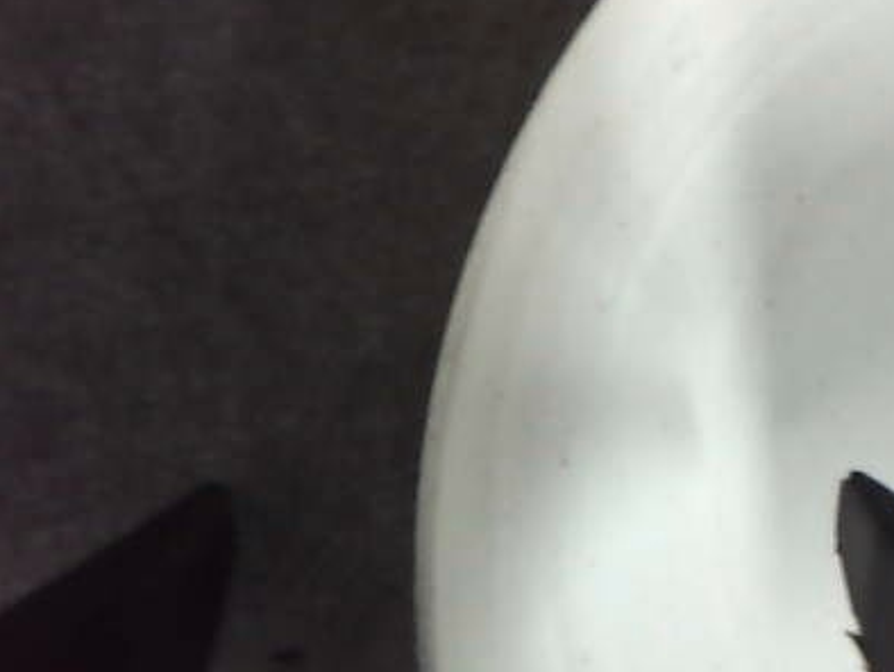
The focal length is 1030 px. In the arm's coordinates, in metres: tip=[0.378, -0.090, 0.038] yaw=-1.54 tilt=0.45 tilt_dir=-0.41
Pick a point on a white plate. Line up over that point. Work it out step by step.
White plate: at (872, 189)
Spot straight below the gripper: (541, 502)
Gap right in the picture: about 0.048 m
Gap up in the picture: about 0.041 m
Picture right, in the arm's axes = (cos(yaw), sin(yaw)) = (cos(-1.54), sin(-1.54)) = (0.031, -1.000)
Picture up, in the arm's axes = (-sin(yaw), cos(yaw)) = (1.000, 0.031)
Move = gap right * picture right + gap up * picture up = 0.048 * (0.031, -1.000) + 0.041 * (1.000, 0.031) = (0.042, -0.047) m
Target = tip + move = (0.378, -0.090) + (0.042, -0.047) = (0.420, -0.137) m
Length of the move = sqrt(0.042^2 + (-0.047)^2) = 0.063 m
Already lined up (within 0.02 m)? 0.063 >= 0.02, so no
